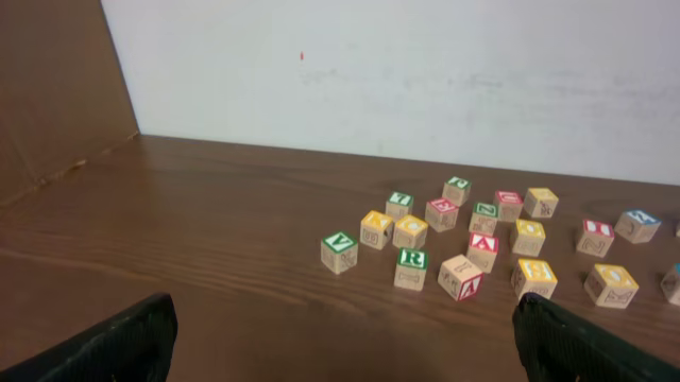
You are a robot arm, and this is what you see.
Treated as a south-up map, would the block @ column 610, row 285 lie to the north of the yellow-faced cube @ column 376, row 223?
Answer: yes
Suppose the block @ column 610, row 285 and a cup placed at the exact middle of the image trade positions. Which way does the block @ column 610, row 285 travel, right or left?
Answer: left
If a crop box centered on the yellow-faced cube @ column 376, row 223 were slid until it was centered on the block @ column 610, row 285, would it slide right or left?
Answer: right
Measuring in pixels up from the bottom edge of the photo, is the block @ column 610, row 285 at a lesser height than the yellow-faced cube @ column 376, row 223?
Answer: yes
